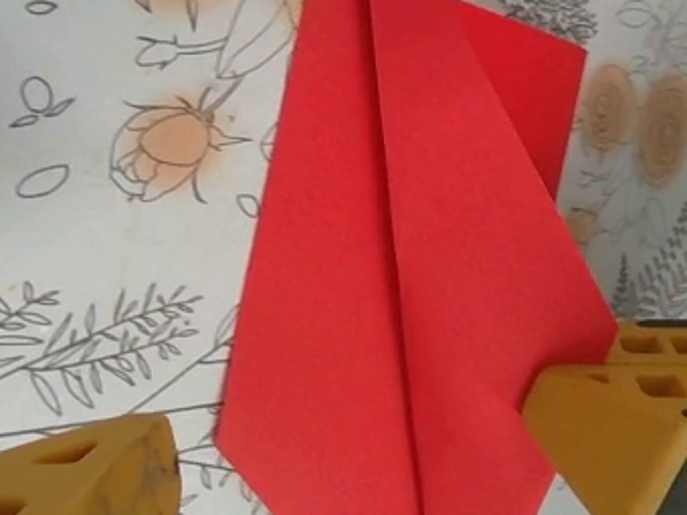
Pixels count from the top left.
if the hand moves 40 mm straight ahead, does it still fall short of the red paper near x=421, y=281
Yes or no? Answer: yes
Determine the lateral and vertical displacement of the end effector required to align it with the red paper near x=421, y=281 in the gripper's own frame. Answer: left: 3 mm, down: 32 mm
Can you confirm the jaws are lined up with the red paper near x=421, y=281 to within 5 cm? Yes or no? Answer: yes
